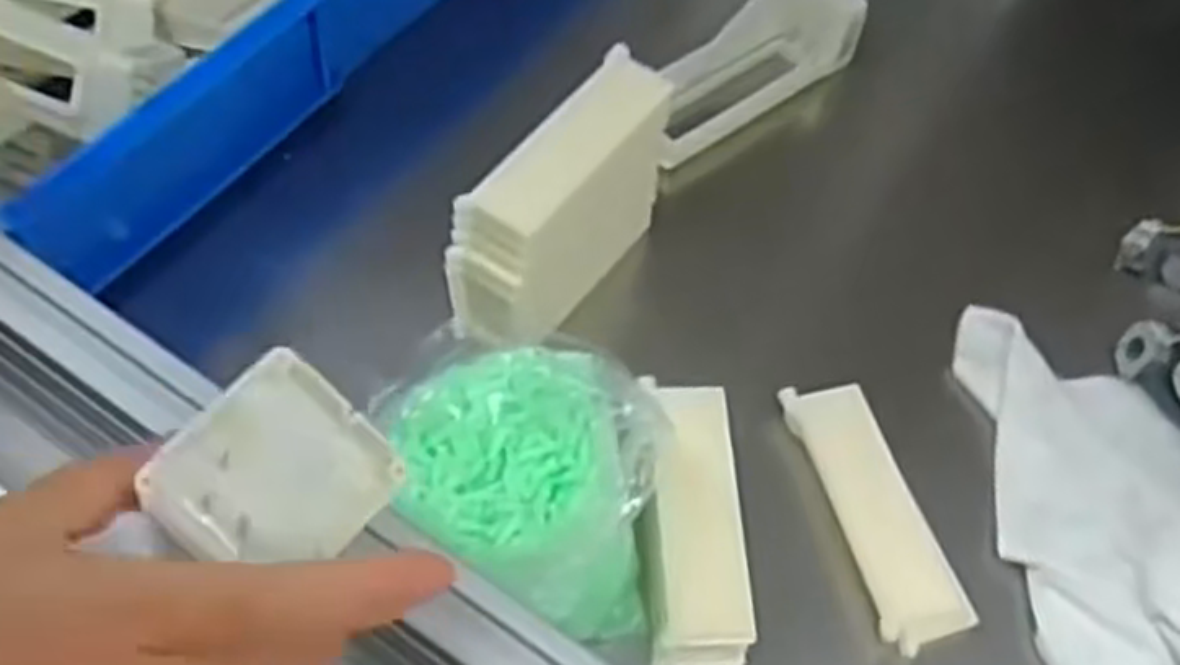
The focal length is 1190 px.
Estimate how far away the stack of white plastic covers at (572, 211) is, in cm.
60.0
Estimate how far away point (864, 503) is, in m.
0.56
